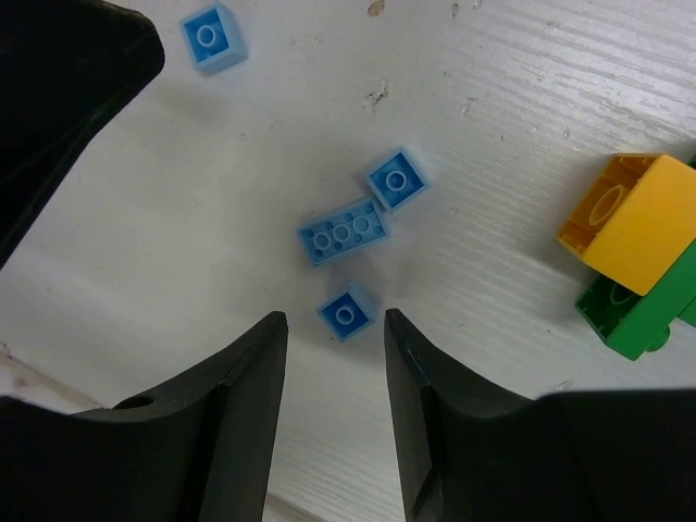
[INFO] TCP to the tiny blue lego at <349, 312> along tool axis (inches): 0.2
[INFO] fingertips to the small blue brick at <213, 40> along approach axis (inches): 2.5
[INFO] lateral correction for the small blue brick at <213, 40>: left
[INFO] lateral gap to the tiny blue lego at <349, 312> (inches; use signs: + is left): -0.2
